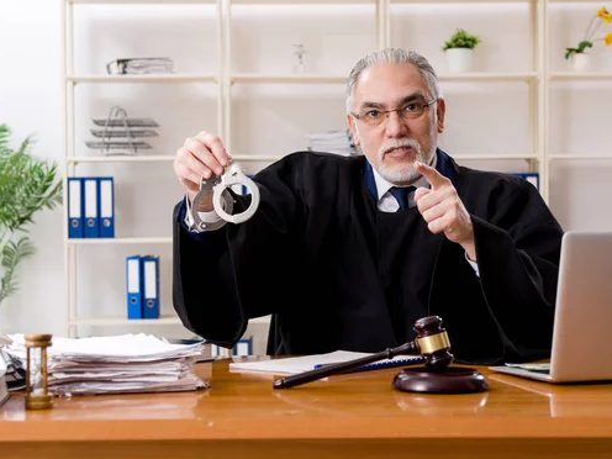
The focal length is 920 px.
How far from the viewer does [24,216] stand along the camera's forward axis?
4416mm

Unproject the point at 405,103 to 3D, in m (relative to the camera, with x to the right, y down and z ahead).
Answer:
(0.25, -0.32, 2.34)

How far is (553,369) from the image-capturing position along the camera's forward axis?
1407 millimetres

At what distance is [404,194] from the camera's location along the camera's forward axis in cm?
228

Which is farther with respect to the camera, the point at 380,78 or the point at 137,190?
the point at 137,190

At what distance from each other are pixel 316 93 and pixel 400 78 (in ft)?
7.97

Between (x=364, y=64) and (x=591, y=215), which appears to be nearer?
(x=364, y=64)

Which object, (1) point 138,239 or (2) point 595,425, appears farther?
(1) point 138,239

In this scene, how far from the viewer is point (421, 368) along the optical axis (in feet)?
4.66

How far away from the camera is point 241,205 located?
6.60 ft

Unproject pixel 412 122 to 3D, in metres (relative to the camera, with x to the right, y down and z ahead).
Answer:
(0.27, -0.27, 2.35)

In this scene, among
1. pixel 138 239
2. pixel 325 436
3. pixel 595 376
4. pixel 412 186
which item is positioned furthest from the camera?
pixel 138 239

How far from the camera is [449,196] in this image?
1.71 metres

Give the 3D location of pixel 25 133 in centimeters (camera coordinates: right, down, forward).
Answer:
(-143, -49, 467)

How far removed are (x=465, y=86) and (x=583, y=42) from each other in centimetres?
61

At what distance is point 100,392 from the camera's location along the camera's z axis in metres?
1.36

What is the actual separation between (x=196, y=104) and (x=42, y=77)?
2.62 feet

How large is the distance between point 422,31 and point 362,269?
285 cm

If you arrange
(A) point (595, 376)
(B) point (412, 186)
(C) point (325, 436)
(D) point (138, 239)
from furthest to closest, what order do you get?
1. (D) point (138, 239)
2. (B) point (412, 186)
3. (A) point (595, 376)
4. (C) point (325, 436)

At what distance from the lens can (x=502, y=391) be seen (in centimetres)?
137

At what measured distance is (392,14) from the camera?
4.75 meters

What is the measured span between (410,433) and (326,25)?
3842mm

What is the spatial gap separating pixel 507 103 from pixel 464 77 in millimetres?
465
